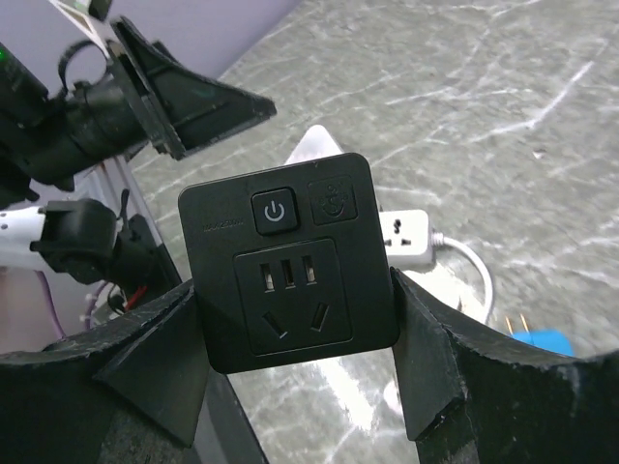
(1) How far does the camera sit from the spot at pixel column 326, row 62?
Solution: Approximately 584 millimeters
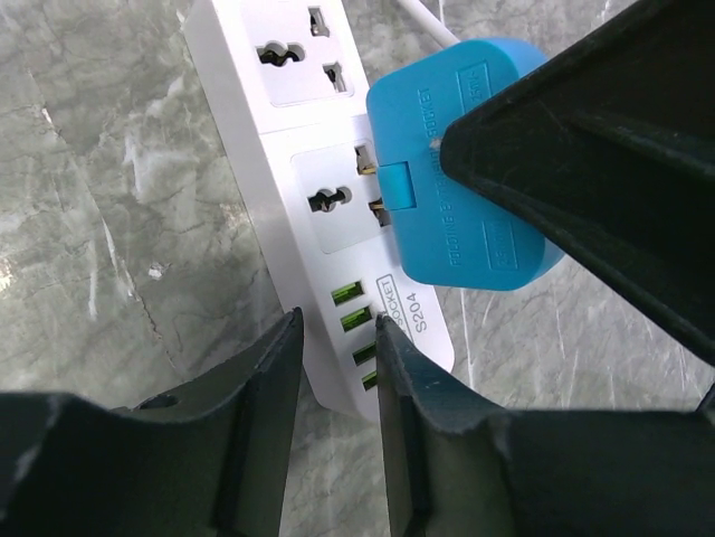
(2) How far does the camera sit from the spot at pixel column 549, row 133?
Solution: Approximately 88 millimeters
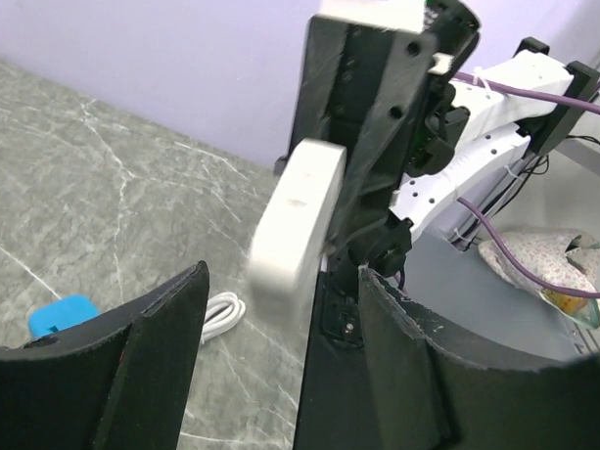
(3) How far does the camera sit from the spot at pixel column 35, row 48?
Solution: Approximately 714 millimeters
